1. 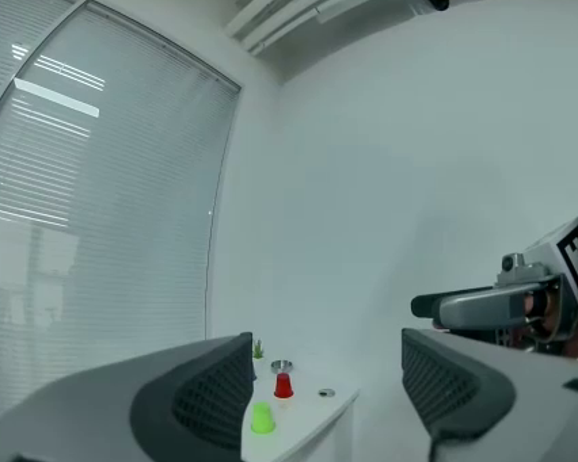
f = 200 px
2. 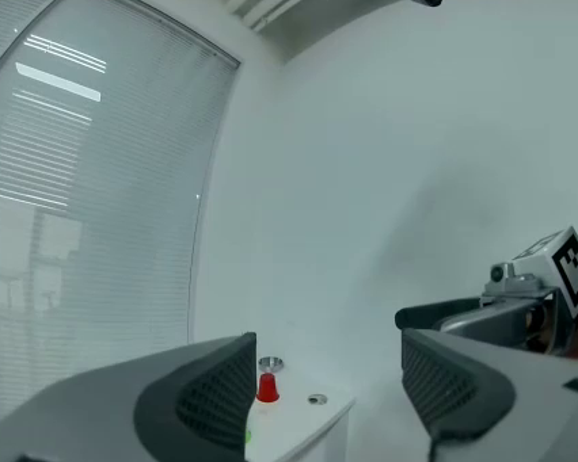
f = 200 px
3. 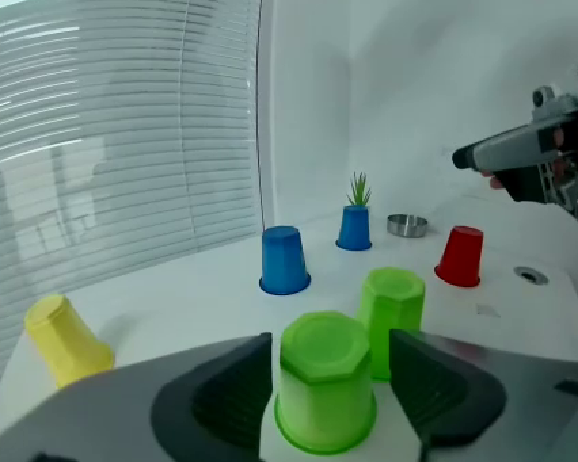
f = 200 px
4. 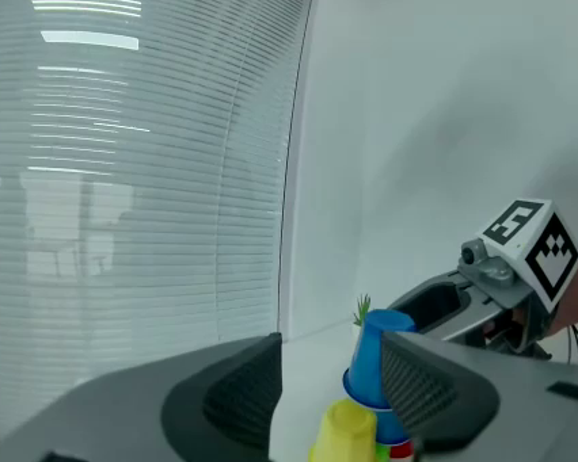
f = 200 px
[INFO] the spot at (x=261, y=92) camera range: 19 inches
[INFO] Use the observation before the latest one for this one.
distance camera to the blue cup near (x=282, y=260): 10 inches
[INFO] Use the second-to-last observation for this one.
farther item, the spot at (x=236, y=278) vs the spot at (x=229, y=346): The spot at (x=236, y=278)
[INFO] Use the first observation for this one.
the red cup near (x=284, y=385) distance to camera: 25 inches
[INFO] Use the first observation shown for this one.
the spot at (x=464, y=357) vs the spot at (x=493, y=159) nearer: The spot at (x=464, y=357)
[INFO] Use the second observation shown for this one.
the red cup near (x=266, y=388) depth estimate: 22 inches
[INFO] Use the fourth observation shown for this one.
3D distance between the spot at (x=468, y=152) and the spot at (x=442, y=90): 9 inches
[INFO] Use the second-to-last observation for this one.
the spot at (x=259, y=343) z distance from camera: 4 inches
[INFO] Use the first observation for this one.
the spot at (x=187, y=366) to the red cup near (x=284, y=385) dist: 30 inches
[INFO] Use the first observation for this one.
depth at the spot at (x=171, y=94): 35 inches
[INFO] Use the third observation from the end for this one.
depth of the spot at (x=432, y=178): 20 inches
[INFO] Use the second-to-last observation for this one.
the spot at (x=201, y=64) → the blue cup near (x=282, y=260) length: 17 inches
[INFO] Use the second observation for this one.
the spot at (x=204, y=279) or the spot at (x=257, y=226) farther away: The spot at (x=257, y=226)
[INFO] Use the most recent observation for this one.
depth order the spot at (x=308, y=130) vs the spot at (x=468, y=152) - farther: The spot at (x=308, y=130)
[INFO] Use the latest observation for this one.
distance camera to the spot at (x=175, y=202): 17 inches
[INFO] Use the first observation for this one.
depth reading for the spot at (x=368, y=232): 30 inches
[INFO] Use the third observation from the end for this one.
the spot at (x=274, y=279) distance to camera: 36 inches
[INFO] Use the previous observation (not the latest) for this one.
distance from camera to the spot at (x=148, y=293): 11 inches
